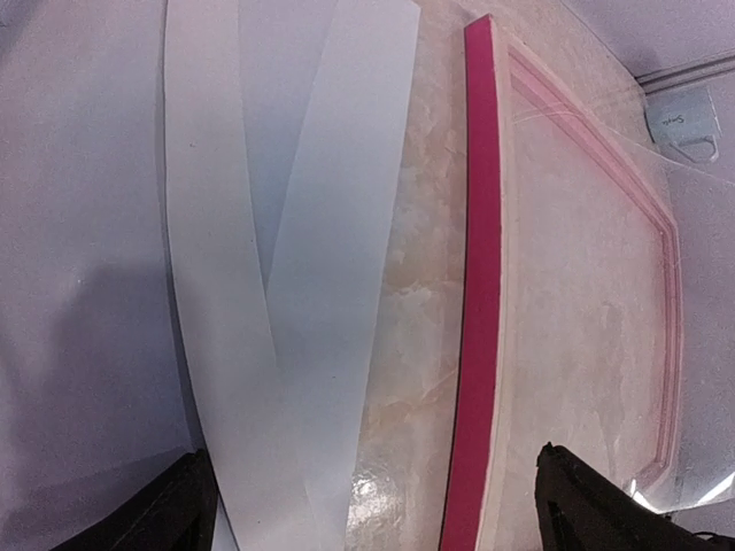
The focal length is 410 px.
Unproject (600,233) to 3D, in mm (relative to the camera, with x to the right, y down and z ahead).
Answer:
(183, -34, 284)

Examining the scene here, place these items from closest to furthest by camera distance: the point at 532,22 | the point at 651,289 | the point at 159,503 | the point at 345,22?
the point at 159,503
the point at 345,22
the point at 532,22
the point at 651,289

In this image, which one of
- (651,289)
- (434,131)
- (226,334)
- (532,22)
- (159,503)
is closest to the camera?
(159,503)

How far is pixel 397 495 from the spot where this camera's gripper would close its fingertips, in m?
0.061

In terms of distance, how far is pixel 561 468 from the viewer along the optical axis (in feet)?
0.261

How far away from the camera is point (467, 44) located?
0.198m

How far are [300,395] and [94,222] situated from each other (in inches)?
3.02

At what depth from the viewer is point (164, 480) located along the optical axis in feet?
0.246

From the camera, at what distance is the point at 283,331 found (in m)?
0.117

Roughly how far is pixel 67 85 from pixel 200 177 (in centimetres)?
5.1

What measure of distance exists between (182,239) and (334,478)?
0.286ft

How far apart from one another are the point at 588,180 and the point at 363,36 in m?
0.223

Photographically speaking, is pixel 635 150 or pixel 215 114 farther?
pixel 635 150

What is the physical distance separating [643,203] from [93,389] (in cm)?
48.0

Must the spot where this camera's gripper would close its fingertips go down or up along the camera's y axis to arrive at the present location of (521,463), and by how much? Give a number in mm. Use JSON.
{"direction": "down", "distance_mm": 51}

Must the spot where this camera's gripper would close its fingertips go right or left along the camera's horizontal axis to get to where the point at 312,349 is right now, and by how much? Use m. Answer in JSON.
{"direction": "left", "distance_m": 0.018}

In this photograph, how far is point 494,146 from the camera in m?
0.176

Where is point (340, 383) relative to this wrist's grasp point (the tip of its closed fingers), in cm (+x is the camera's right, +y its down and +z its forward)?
(-1.0, -1.7, 3.1)

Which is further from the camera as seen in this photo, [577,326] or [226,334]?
[577,326]

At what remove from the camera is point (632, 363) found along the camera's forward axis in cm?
31.6

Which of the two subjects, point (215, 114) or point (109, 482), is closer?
point (109, 482)

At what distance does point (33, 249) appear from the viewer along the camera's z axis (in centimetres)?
7.8

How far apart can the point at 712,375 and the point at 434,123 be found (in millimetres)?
685

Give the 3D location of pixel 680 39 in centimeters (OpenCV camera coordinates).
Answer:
(47.1, -35.7, 40.9)

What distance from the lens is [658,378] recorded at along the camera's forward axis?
384 mm

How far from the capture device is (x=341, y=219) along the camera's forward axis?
130 mm

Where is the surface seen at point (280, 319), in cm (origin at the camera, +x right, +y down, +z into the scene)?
(-2.6, 1.3, 11.7)
